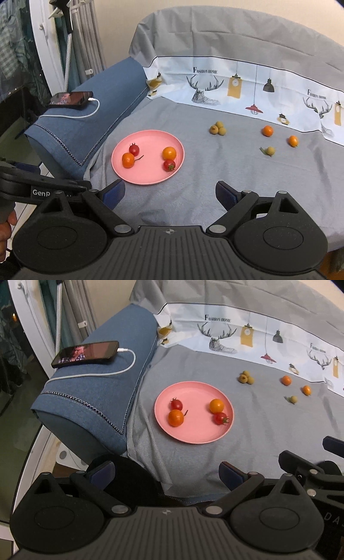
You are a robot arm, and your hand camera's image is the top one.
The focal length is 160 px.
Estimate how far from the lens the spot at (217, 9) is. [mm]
Approx. 528 mm
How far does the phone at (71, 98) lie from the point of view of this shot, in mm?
Approx. 397 mm
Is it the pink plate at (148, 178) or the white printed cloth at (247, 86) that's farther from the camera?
The white printed cloth
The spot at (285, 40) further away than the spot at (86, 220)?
Yes
